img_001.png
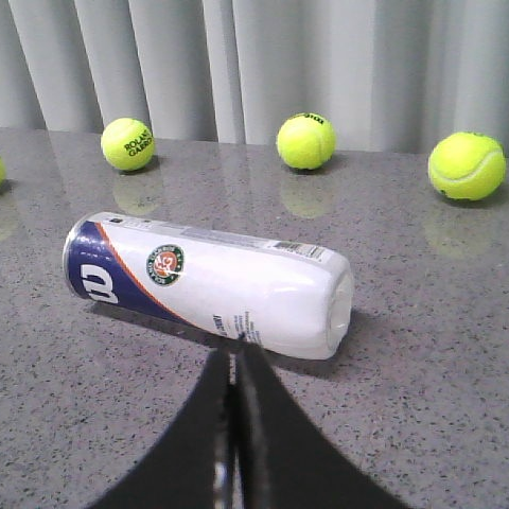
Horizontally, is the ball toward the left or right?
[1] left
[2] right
2
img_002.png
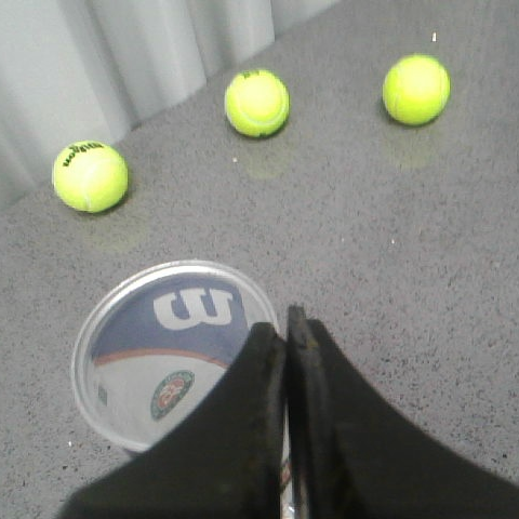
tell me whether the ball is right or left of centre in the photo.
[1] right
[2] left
1
